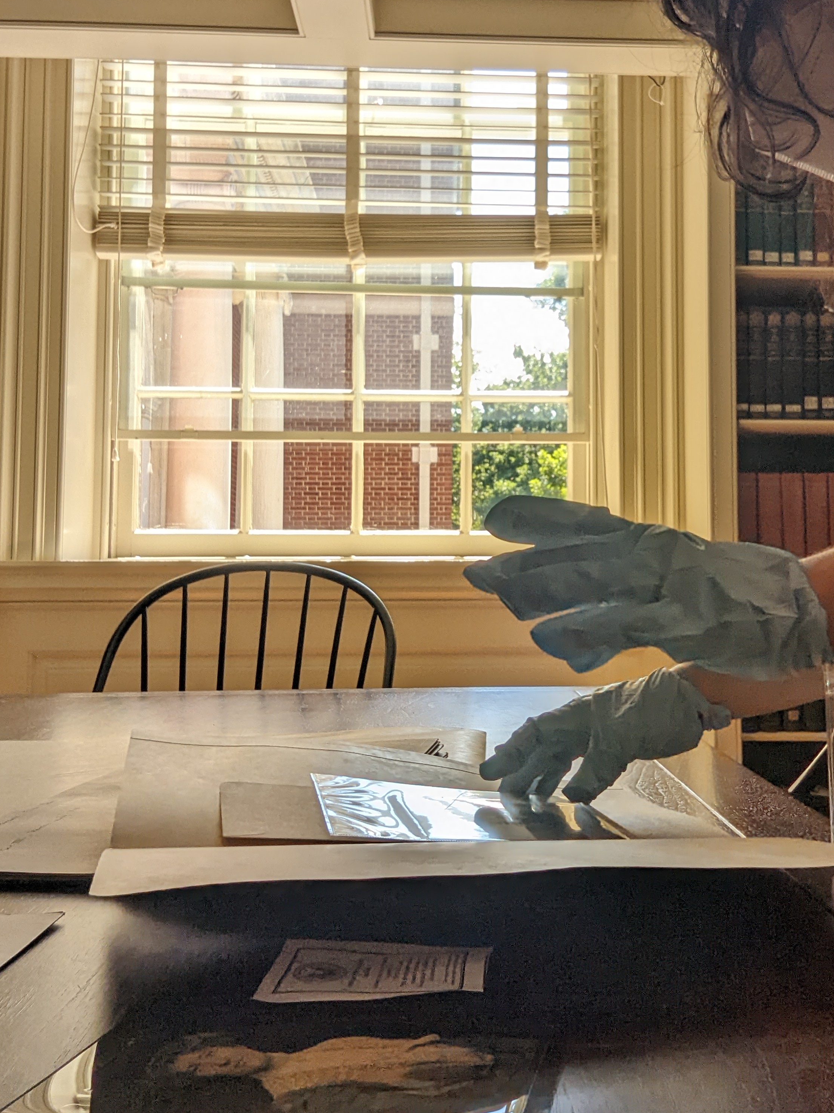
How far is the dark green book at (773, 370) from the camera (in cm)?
270.3
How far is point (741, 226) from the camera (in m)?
2.73
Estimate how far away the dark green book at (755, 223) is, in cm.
273.2
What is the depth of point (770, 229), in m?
2.73
